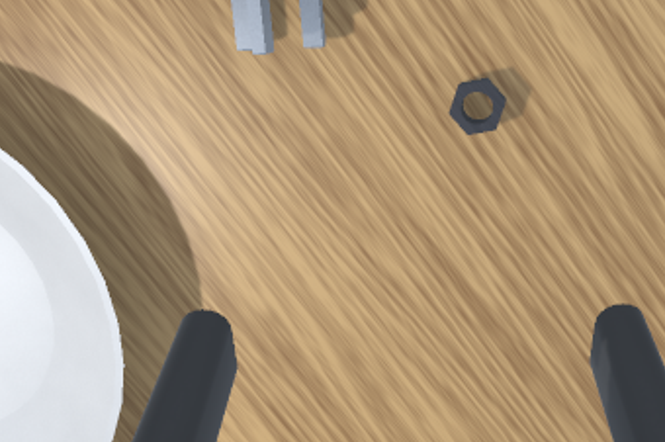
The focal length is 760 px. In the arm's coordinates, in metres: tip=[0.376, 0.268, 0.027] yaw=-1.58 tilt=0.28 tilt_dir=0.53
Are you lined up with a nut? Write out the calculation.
Nut: at (470, 122)
Going straight down, the gripper lands at: (467, 175)
Error right in the picture ≈ 0.002 m
Error up in the picture ≈ 0.019 m
Picture right, in the arm's axes = (cos(yaw), sin(yaw)) = (cos(-1.58), sin(-1.58)) = (-0.009, -1.000)
Picture up, in the arm's axes = (-sin(yaw), cos(yaw)) = (1.000, -0.009)
Move = error right × picture right + error up × picture up = 0.002 × (-0.009, -1.000) + 0.019 × (1.000, -0.009) = (0.019, -0.002) m
Goal = tip + move = (0.376, 0.268) + (0.019, -0.002) = (0.395, 0.266) m
Distance to move = √(0.019² + (-0.002)²) = 0.019 m
Lined up (within 0.02 m)? 0.019 < 0.02, so yes
